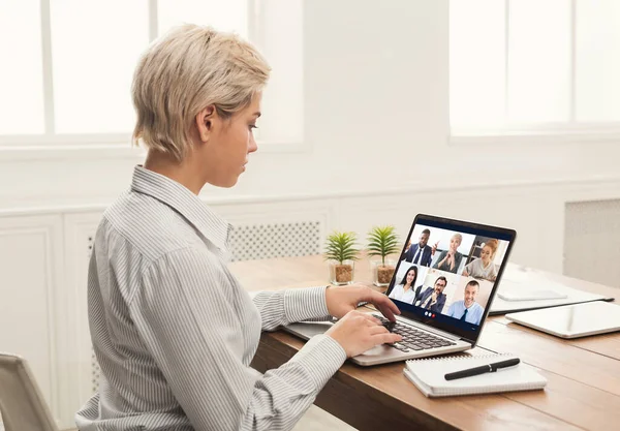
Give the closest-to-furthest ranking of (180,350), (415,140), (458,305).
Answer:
(180,350) → (458,305) → (415,140)

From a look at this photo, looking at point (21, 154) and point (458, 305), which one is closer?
point (458, 305)

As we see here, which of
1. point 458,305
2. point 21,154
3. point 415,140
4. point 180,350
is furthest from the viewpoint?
point 415,140

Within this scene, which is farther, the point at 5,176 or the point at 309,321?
the point at 5,176

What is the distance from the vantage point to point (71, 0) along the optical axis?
139 inches

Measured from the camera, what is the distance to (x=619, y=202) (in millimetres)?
4902

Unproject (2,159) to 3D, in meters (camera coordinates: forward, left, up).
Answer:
(3.24, 1.14, 0.21)

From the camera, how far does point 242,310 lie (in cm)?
146

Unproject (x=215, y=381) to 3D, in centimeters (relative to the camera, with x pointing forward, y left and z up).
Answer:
(134, 15, -26)

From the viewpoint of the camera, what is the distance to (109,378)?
4.99 ft

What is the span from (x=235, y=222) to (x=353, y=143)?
70 centimetres

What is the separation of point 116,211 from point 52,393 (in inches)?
83.4

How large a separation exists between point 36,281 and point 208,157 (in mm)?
1986

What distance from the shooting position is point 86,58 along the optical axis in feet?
11.8

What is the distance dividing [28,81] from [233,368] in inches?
97.9

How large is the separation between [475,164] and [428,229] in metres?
2.56

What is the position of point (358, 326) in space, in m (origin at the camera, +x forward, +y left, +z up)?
(1.63, -0.09, -0.21)

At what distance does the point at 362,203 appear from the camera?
4.01 metres

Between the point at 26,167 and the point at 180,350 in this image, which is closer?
the point at 180,350

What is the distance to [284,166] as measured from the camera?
3.84 m

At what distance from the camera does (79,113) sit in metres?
3.59

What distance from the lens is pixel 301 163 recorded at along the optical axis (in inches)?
153

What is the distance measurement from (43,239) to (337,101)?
4.67 ft
